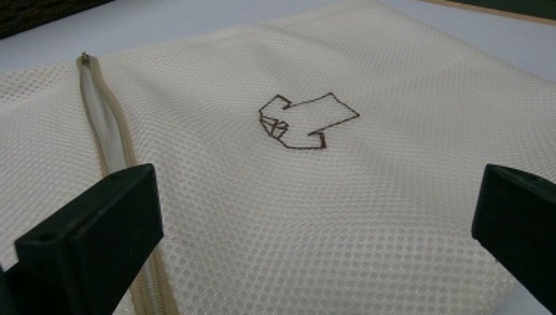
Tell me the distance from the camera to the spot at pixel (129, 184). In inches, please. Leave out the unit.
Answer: 3.1
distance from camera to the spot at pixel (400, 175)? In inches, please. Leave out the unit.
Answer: 7.5
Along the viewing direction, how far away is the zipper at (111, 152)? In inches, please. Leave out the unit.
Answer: 7.6
